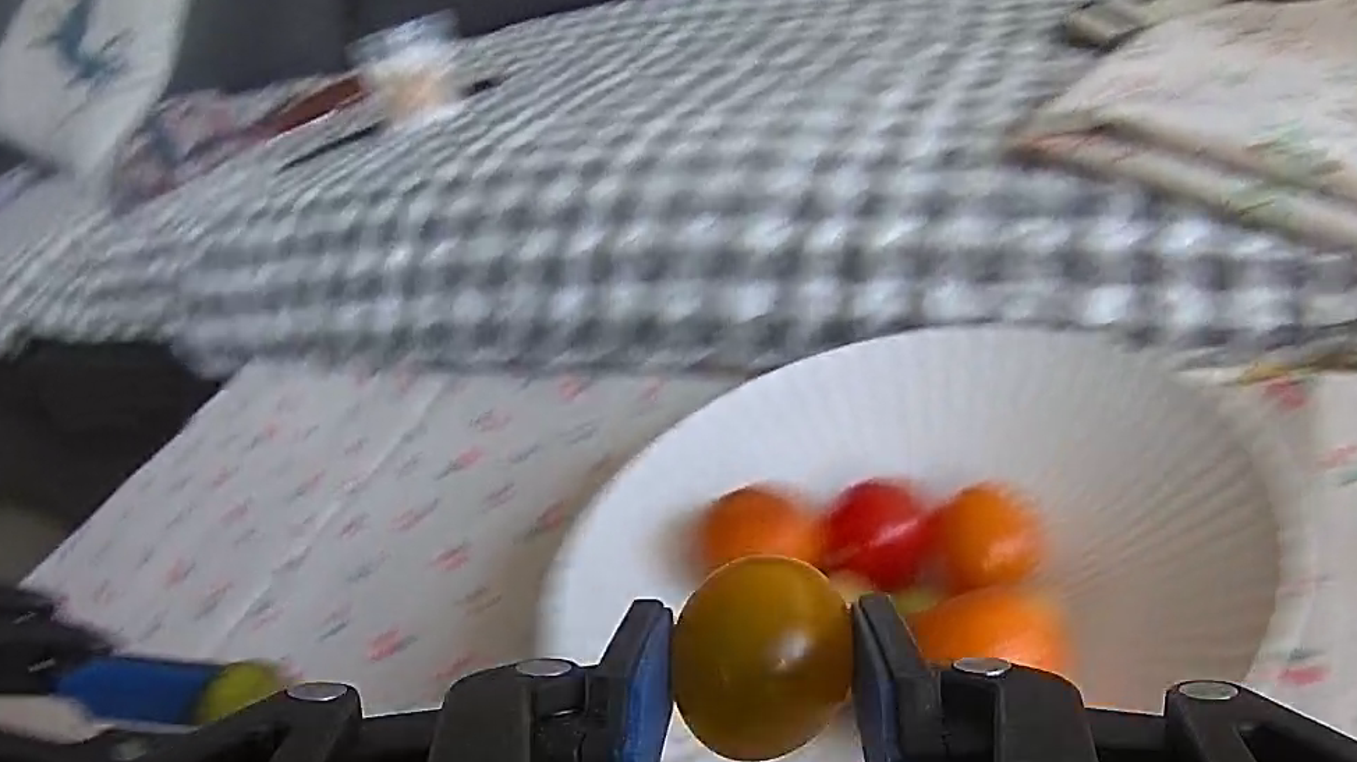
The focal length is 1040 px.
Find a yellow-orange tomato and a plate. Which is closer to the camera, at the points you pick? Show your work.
Yellow-orange tomato: at (762, 676), depth ~ 12.5 cm
Plate: at (1154, 509), depth ~ 29.1 cm
Depths: 12.5 < 29.1
Closer: yellow-orange tomato
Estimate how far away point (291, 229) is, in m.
0.605
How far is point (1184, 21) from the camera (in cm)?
52.3
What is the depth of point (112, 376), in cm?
70.3
